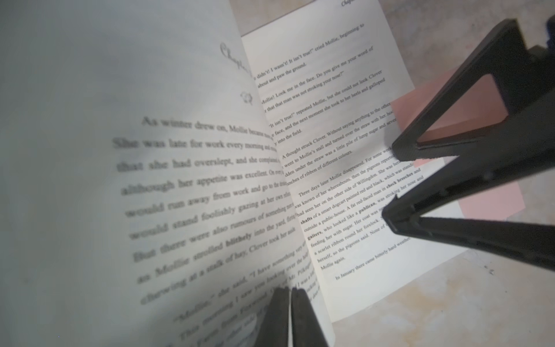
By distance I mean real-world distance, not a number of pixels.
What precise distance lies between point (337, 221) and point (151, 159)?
0.413 feet

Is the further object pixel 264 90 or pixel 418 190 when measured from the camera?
pixel 264 90

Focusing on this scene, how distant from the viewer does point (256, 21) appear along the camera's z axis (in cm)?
14.3

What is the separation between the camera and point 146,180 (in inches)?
2.52

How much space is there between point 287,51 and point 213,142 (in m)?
0.104

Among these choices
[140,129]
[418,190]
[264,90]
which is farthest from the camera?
[264,90]

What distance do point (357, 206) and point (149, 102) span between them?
0.139m

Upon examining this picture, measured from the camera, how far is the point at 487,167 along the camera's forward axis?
0.064m

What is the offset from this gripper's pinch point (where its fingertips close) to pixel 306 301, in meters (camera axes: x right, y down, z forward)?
(0.010, -0.003, -0.015)

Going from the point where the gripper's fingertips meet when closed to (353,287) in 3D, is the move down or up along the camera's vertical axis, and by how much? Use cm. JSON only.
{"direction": "down", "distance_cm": 2.9}

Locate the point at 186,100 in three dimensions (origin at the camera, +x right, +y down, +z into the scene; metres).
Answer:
(-0.037, -0.029, 0.075)

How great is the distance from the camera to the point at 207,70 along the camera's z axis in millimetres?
85

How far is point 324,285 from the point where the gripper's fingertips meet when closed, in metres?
0.070

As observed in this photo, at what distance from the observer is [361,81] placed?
14.5 cm

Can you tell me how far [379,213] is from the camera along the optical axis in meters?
0.149

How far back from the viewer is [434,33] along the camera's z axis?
0.143 meters

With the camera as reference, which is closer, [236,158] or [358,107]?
[236,158]

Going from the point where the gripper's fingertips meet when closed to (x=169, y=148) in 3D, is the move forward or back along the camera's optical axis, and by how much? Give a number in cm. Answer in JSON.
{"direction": "back", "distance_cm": 2.7}

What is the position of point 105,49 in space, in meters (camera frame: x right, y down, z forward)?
(-0.057, -0.040, 0.063)

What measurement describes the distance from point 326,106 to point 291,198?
6.9cm

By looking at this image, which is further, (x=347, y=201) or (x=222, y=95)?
(x=347, y=201)

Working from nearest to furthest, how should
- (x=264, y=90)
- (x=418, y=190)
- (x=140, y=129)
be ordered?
(x=140, y=129) < (x=418, y=190) < (x=264, y=90)

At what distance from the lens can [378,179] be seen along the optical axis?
0.148 m

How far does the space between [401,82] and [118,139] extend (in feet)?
0.568

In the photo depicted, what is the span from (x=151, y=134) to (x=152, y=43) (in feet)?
0.110

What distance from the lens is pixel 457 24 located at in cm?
14.3

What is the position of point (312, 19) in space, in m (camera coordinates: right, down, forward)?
(0.023, -0.110, 0.143)
